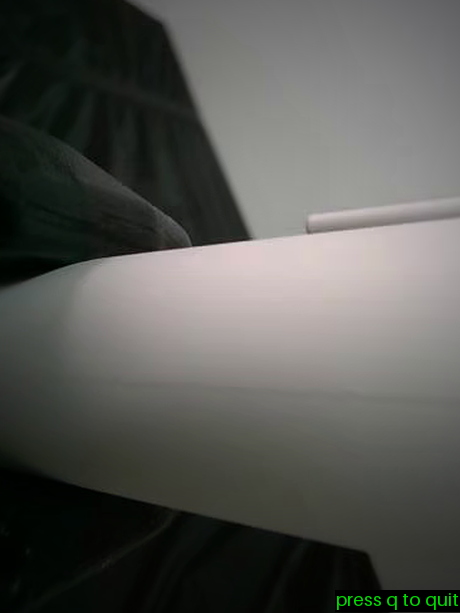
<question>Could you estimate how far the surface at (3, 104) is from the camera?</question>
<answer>about 39.5 cm</answer>
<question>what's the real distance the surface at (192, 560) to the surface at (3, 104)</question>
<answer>about 37.6 cm</answer>
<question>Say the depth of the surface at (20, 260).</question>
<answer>about 5.7 cm</answer>
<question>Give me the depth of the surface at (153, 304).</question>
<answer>about 5.6 cm</answer>
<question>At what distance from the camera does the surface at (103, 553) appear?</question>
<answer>about 6.2 cm</answer>
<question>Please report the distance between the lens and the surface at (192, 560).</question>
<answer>about 37.2 cm</answer>
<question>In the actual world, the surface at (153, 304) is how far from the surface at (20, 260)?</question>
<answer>about 1.6 cm</answer>
